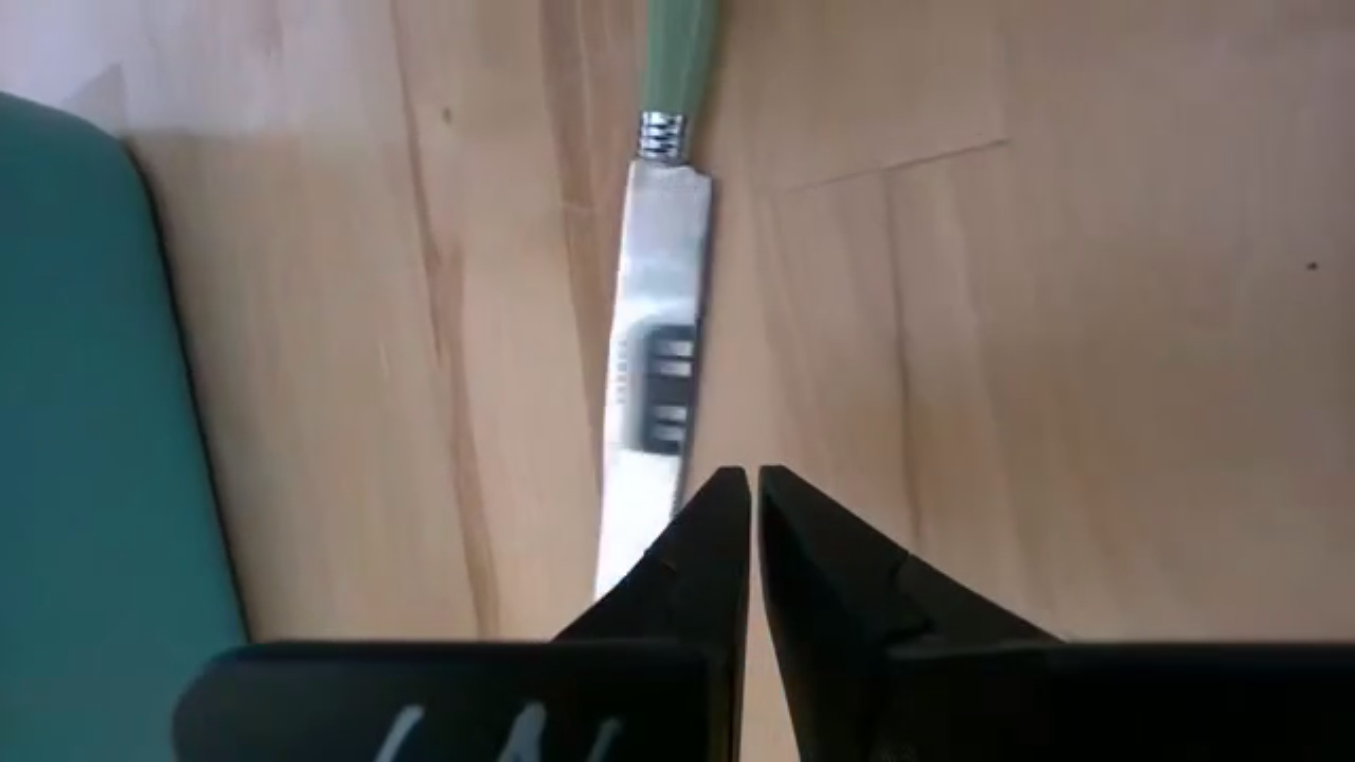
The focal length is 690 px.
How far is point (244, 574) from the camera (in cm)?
24.7
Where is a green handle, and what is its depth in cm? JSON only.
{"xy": [680, 75], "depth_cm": 14.1}
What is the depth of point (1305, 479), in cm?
10.1
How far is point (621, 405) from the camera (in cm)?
15.5
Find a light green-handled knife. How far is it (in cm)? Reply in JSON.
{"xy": [665, 225], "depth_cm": 14.5}
